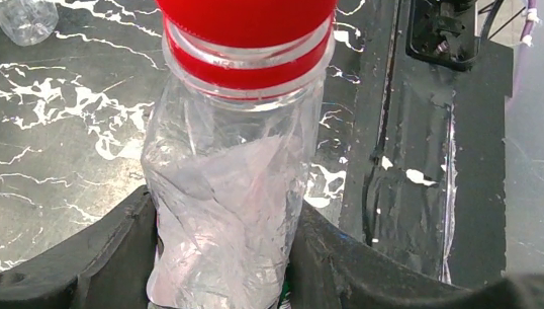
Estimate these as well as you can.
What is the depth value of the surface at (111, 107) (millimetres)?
370 millimetres
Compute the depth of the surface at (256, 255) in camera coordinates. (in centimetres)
11 centimetres
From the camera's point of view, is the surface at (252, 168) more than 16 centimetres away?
no
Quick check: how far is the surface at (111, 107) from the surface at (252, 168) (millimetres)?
311 millimetres
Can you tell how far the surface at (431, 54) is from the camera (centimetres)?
46 centimetres
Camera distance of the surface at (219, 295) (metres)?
0.11 metres
